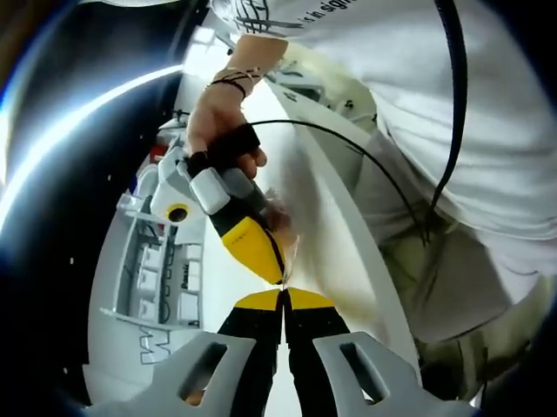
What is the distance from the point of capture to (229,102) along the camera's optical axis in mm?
190

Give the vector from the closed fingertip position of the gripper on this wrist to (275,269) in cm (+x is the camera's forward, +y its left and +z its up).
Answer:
(0.2, 0.2, 0.6)

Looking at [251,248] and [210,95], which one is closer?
[251,248]

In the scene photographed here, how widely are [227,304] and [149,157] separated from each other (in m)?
4.86

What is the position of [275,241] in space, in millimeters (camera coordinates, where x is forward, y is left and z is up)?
(138, 5, -26)

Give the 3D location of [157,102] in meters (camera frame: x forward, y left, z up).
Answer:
(3.285, 3.116, 2.644)

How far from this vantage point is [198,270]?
2.42m

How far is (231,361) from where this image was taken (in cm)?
4.5

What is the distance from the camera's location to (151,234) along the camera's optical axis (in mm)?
2647

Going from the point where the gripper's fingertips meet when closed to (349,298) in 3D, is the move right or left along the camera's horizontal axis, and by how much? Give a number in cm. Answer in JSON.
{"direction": "right", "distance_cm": 4.5}

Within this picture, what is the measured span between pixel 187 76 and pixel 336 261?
5399 mm

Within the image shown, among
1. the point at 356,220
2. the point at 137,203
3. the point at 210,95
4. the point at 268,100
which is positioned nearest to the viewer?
the point at 356,220

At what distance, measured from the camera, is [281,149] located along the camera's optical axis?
0.789 ft

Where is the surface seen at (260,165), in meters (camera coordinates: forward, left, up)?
(0.213, 0.025, 0.050)

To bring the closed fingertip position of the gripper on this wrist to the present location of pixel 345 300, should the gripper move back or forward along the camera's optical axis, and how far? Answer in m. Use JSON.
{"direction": "back", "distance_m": 0.021}

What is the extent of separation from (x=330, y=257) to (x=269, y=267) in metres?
0.04

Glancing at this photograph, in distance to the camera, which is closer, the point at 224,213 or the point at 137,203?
the point at 224,213

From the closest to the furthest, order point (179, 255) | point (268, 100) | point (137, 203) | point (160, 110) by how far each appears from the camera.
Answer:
point (268, 100), point (137, 203), point (179, 255), point (160, 110)

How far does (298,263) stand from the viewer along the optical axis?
15.9cm

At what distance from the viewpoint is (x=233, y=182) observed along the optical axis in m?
0.17

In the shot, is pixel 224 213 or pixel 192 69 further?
pixel 192 69

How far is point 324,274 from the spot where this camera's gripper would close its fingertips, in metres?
0.03

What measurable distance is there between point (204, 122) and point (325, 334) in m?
0.22

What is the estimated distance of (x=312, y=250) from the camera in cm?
14.6

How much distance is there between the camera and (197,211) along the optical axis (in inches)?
7.68

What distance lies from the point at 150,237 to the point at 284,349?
132.63 inches

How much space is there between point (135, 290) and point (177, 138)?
351.5 centimetres
